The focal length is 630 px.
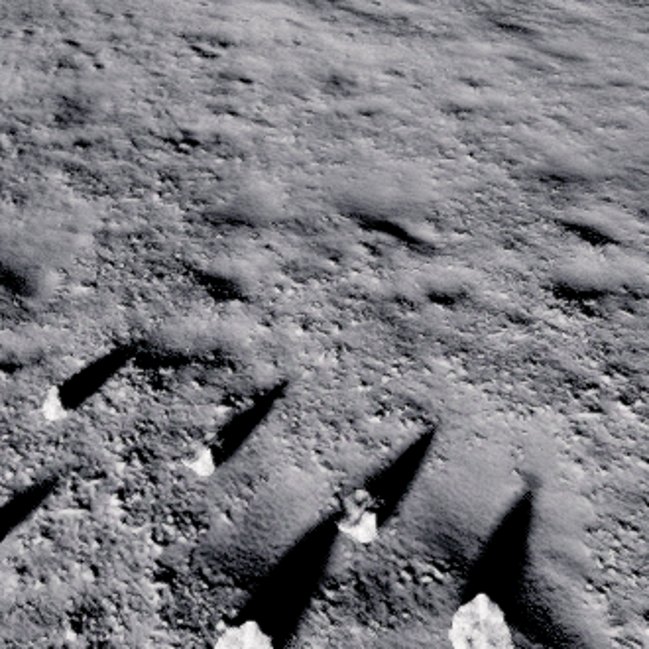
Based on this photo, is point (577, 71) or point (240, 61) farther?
point (240, 61)

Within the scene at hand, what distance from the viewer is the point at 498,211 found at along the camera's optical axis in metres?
7.27

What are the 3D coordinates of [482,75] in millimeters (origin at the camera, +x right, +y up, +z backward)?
(2652, 4161, -9846)

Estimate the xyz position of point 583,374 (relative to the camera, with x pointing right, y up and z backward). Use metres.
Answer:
(2.30, -0.42, -5.57)

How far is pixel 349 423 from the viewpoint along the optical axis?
5437 mm

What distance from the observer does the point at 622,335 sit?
583 centimetres

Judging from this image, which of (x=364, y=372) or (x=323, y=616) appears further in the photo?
(x=364, y=372)

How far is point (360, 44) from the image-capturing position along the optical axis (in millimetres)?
11038

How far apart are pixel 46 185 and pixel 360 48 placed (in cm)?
598

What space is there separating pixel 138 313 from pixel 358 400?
2.48 m

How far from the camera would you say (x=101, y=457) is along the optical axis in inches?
214

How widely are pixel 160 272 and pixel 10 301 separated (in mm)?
1501

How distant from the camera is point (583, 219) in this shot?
7.06 m

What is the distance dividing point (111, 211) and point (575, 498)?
237 inches

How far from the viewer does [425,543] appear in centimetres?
471

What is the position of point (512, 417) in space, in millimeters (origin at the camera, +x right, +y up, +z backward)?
(1575, -744, -5334)

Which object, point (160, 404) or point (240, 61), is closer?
point (160, 404)

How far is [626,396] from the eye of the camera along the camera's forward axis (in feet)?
17.6

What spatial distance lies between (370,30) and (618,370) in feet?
28.5

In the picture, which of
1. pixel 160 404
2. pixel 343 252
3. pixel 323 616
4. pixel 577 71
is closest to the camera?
pixel 323 616

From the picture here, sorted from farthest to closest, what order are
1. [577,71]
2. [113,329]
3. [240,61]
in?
[240,61] → [577,71] → [113,329]

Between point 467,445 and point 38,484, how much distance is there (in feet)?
11.0

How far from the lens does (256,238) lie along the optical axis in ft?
23.7
